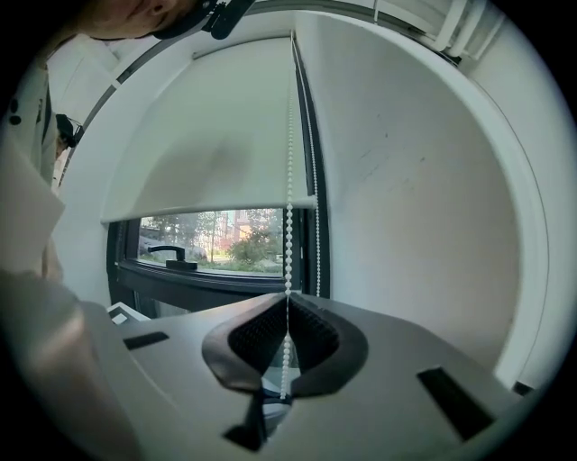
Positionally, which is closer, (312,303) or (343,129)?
(312,303)

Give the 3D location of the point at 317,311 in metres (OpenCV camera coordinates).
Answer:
(0.017, 0.050, 0.073)

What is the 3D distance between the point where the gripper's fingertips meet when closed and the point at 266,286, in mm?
176

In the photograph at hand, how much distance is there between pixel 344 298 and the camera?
15.4 centimetres

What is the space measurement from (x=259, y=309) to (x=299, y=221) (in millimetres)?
216

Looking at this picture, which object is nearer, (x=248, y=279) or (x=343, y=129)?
(x=343, y=129)

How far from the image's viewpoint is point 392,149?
58 mm

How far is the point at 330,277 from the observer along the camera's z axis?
0.716ft

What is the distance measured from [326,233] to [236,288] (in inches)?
8.50

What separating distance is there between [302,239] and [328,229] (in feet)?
0.206

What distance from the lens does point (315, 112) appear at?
268mm

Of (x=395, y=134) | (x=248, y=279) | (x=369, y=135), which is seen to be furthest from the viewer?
(x=248, y=279)

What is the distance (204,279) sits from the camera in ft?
0.922

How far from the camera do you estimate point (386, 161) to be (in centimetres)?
6.6

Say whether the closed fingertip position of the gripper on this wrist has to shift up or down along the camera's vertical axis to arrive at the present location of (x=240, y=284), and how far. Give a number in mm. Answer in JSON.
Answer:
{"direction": "down", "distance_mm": 66}

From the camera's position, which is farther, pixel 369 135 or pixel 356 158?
pixel 356 158

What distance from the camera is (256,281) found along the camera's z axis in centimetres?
28.2

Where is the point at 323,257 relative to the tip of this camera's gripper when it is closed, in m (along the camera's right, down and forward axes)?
(0.065, -0.005, 0.119)

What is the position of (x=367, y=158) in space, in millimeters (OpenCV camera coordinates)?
(60, -54, 89)

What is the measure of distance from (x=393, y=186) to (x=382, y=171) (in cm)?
1.5

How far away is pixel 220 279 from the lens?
0.934ft

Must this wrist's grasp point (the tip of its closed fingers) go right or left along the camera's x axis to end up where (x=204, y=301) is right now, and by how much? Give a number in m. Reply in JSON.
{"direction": "left", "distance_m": 0.198}

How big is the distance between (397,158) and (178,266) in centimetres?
48.1

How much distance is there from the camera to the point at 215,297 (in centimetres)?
27.4

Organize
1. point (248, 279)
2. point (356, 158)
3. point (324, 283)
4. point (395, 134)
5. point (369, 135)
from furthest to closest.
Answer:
point (248, 279)
point (324, 283)
point (356, 158)
point (369, 135)
point (395, 134)

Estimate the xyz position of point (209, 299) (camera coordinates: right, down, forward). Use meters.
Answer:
(-0.188, 0.166, 0.275)

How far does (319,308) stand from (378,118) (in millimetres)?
128
